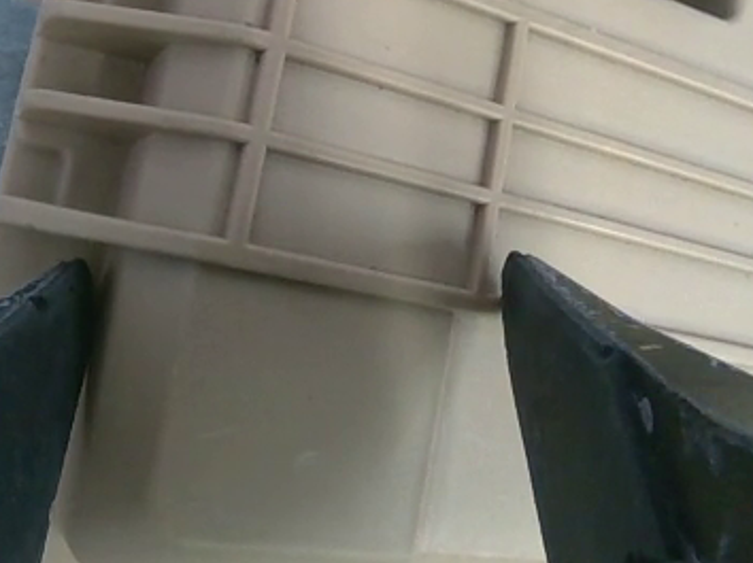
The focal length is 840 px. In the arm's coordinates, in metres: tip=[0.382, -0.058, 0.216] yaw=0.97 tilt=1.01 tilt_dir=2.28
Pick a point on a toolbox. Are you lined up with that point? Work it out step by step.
Toolbox: at (356, 151)
Where the gripper would land if lowered vertically: (292, 284)
Gap right in the image ≈ 0.009 m
Gap up in the image ≈ 0.023 m
Image right, in the arm's axes = (cos(yaw), sin(yaw)) = (cos(0.97), sin(0.97)) = (0.565, 0.825)
Image up, in the arm's axes = (-sin(yaw), cos(yaw)) = (-0.825, 0.565)
Move = gap right × image right + gap up × image up = 0.009 × (0.565, 0.825) + 0.023 × (-0.825, 0.565) = (-0.014, 0.020) m
Target = tip + move = (0.382, -0.058) + (-0.014, 0.020) = (0.368, -0.038) m
Distance to move = √((-0.014)² + 0.020²) = 0.024 m
Lined up (within 0.02 m)? 0.024 ≥ 0.02, so no
